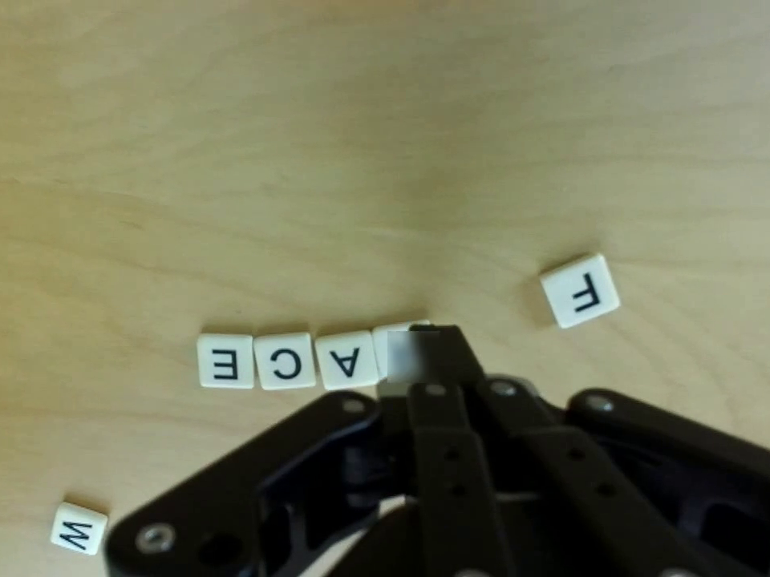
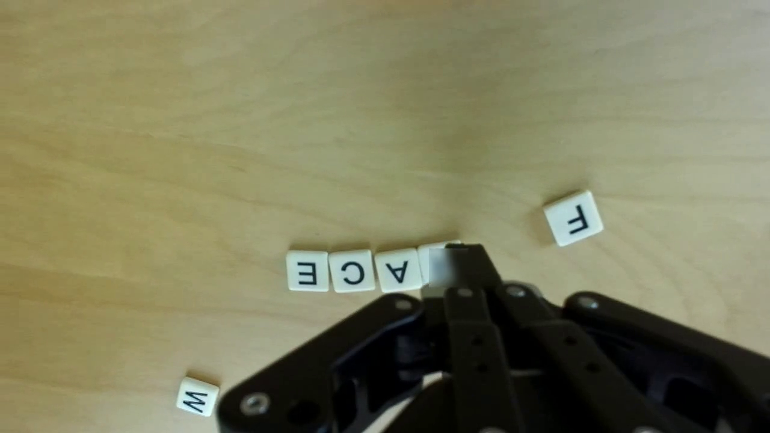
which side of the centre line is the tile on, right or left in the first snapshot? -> right
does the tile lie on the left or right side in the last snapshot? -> right
